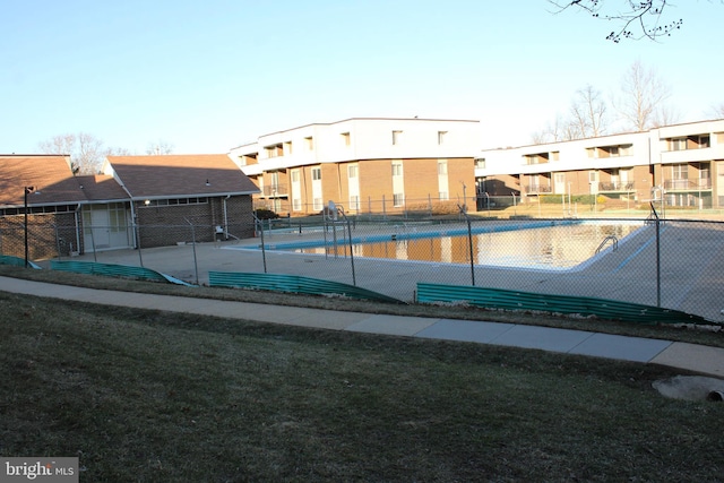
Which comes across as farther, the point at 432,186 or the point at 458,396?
the point at 432,186

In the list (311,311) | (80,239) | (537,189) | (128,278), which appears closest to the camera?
(311,311)

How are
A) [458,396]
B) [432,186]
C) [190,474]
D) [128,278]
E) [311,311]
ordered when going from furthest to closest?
[432,186] > [128,278] > [311,311] > [458,396] > [190,474]

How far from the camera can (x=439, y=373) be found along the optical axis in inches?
288

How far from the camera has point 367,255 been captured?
89.9ft

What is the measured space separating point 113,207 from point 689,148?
4992 centimetres

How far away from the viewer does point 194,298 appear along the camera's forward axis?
13.8 m

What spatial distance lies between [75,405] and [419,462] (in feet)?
9.31

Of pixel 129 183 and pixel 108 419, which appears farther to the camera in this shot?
pixel 129 183

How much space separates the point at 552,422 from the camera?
5664 mm

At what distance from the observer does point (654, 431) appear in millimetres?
5422

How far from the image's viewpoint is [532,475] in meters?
4.60

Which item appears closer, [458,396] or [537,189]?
[458,396]

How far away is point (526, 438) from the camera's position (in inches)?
208

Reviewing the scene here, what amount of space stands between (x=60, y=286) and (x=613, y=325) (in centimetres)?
1322

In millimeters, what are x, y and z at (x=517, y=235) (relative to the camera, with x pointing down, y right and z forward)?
(-308, 8475, 34500)

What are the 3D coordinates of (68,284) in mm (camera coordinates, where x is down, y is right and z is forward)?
(1119, -7642, 16484)

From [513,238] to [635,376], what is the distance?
26.1 m

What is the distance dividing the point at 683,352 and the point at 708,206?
1886 inches

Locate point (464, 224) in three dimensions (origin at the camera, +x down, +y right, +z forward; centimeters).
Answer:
(-109, 660, 4084)

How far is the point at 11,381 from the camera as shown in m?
5.45

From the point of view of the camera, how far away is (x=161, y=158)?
40.4m

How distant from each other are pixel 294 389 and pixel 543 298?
6.09 meters
